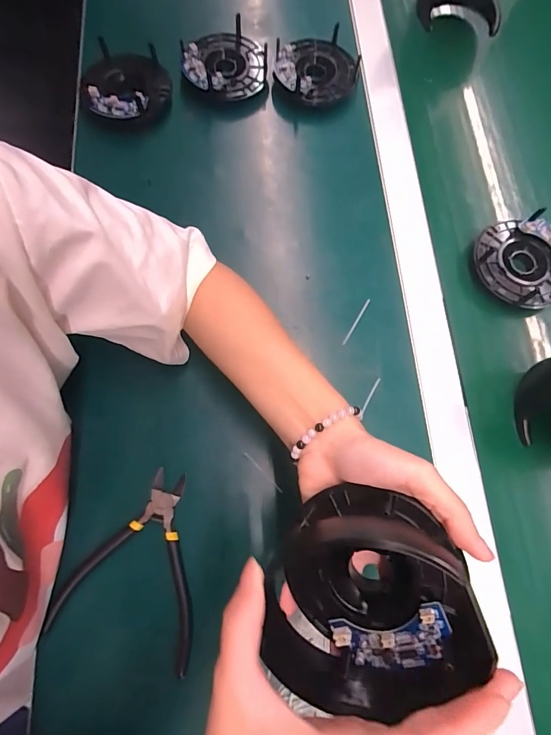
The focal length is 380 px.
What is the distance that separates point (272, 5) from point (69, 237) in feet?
1.831

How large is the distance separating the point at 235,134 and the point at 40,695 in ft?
1.817

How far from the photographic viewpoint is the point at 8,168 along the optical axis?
0.186 metres

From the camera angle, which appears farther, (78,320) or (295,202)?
(295,202)

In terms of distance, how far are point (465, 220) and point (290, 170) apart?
202 mm

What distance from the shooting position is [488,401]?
42.7 cm

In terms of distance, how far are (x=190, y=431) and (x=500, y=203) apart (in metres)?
0.431

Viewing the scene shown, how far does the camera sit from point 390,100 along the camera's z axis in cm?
61.2

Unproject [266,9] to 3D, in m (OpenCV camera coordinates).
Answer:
(-0.012, -0.500, 0.536)

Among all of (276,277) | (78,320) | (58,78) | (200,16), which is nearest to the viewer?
(78,320)

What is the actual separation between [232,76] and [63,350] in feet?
1.253

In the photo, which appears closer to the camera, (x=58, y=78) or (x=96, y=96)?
(x=96, y=96)

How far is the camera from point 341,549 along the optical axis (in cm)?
24.8

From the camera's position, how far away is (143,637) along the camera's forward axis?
31.2 centimetres

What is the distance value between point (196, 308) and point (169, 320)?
0.038m

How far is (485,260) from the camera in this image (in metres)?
0.399

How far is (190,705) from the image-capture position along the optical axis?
287 mm

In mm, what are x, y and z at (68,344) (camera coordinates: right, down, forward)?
(-147, -17, 272)

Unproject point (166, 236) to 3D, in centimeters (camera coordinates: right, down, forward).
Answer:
(-7.9, -9.6, 28.0)

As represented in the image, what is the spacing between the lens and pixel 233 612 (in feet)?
0.609

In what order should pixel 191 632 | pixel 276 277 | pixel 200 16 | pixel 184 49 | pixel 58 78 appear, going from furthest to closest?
pixel 58 78, pixel 200 16, pixel 184 49, pixel 276 277, pixel 191 632

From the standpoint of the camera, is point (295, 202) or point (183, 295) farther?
point (295, 202)
